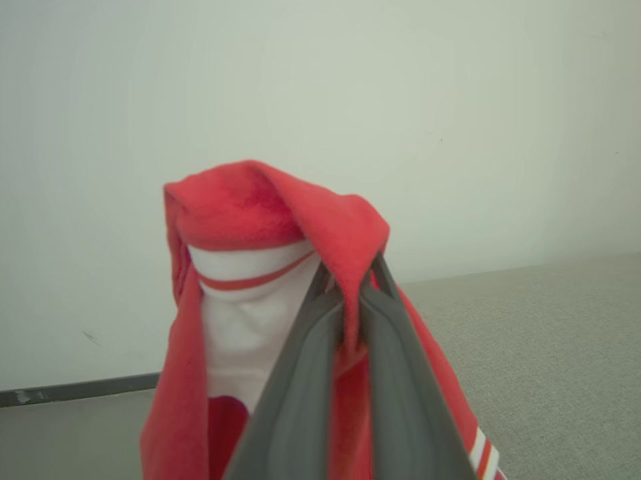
- point <291, 49> range from camera (millimeters): 662
- point <191, 109> z-depth (millimeters): 683
- real distance point <474, 236> to point <191, 109> (millimeters): 694
- point <556, 189> depth from viewpoint (millimeters): 788
